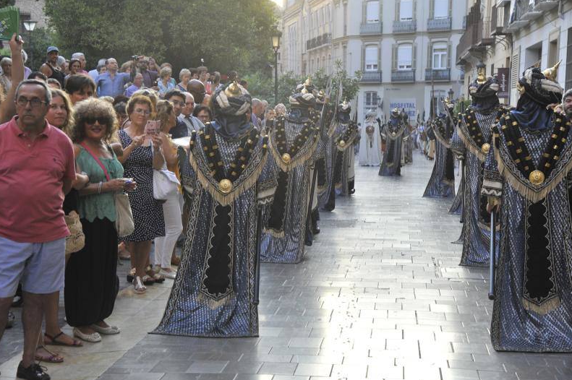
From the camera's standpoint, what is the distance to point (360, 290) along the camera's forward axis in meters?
8.18

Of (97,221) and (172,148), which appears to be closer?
(97,221)

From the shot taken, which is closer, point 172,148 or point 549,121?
point 549,121

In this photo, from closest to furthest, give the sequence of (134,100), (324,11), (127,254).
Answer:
1. (134,100)
2. (127,254)
3. (324,11)

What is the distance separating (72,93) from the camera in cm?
733

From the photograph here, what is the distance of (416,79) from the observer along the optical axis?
61.7m

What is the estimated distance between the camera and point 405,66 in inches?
2451

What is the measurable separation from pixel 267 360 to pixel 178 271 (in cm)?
129

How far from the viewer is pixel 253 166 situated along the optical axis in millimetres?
6543

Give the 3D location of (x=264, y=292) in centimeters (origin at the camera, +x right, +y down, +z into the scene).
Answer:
(-22, 104, 809)

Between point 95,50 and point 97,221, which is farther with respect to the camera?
point 95,50

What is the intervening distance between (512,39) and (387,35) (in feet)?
110

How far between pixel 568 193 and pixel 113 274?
12.8 feet

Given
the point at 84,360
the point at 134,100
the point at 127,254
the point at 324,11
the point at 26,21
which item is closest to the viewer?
the point at 84,360

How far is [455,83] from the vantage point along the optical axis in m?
60.7

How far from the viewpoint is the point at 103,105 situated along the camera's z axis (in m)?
6.32

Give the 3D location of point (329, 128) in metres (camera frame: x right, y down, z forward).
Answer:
(0.75, -1.05, 13.76)

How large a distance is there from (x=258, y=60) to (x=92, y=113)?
45.7 m

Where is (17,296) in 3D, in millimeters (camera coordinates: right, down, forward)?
(-2436, 969, 7262)

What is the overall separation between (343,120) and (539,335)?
11.8 m

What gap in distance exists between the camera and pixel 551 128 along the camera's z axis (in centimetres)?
622

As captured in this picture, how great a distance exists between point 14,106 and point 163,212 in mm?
2898

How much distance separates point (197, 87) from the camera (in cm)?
1165
